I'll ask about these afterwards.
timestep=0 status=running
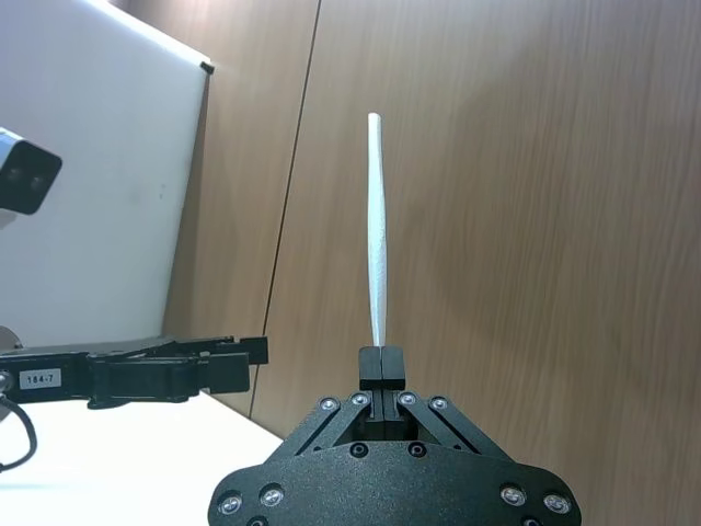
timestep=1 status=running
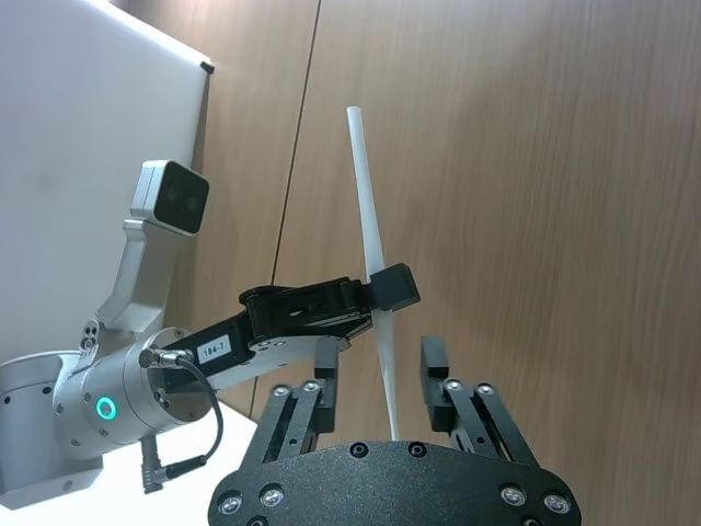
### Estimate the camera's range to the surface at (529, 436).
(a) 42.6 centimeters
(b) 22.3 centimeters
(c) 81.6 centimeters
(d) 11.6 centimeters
a

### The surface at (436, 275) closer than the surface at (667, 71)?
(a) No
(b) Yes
a

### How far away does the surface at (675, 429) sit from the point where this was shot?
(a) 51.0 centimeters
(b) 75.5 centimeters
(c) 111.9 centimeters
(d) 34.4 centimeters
d

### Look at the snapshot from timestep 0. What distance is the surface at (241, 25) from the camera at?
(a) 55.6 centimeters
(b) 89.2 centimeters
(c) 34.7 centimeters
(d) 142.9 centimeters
b

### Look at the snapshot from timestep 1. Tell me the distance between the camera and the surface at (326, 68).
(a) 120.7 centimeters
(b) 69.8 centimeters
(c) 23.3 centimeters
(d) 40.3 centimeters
b

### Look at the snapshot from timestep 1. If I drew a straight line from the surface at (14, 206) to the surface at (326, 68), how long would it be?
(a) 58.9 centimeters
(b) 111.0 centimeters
a

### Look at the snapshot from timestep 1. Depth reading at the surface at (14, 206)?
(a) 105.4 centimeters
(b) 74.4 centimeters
b

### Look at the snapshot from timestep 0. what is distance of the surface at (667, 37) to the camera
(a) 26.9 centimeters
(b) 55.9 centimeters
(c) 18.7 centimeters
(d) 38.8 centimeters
d

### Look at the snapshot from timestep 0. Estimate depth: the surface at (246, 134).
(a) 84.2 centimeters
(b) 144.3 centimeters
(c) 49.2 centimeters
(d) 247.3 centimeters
a

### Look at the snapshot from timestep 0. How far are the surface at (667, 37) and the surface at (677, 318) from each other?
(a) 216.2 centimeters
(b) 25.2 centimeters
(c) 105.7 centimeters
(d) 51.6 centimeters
b

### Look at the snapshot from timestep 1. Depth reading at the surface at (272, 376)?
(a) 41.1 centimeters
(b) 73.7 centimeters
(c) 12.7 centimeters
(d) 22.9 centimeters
b

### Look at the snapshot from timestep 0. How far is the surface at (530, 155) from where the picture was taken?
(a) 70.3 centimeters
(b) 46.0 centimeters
b

